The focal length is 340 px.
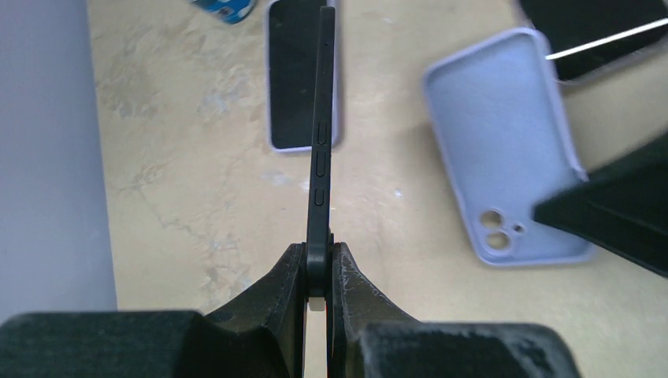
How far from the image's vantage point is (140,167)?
43.1 cm

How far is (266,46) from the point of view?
0.33 m

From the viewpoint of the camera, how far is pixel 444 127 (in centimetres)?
24.0

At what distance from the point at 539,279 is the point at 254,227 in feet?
0.86

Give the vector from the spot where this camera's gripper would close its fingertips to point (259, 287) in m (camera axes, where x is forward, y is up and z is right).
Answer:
(-0.055, -0.001, -0.014)

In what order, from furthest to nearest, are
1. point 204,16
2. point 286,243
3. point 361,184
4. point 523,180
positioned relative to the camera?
point 204,16
point 286,243
point 361,184
point 523,180

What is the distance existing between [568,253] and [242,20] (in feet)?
1.21

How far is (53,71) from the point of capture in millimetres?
453

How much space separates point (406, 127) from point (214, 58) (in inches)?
9.22

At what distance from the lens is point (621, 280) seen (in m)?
0.23

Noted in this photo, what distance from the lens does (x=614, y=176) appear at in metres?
0.17

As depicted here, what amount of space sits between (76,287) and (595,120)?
59.5 centimetres

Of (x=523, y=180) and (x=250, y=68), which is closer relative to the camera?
(x=523, y=180)

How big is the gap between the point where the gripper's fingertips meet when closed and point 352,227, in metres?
0.16

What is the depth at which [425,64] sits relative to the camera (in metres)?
0.28

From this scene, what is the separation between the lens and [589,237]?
20.1 centimetres

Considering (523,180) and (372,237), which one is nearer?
(523,180)

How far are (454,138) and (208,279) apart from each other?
0.31m

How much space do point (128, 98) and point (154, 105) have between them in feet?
0.17

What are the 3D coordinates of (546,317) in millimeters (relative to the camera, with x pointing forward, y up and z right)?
(246, -92, 152)

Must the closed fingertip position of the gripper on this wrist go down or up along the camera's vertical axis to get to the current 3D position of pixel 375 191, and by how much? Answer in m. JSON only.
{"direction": "up", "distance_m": 0.026}

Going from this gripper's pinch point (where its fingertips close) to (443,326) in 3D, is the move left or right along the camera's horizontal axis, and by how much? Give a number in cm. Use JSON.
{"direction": "right", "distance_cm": 1.8}

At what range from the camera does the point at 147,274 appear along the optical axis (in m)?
0.43

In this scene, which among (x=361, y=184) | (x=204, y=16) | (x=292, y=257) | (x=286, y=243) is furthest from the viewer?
(x=204, y=16)

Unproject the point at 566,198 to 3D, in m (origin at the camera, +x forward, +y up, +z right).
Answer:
(0.203, -0.003, 0.138)

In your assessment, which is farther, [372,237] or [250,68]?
[250,68]

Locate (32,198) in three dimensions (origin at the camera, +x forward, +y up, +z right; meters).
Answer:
(0.416, -0.007, -0.381)
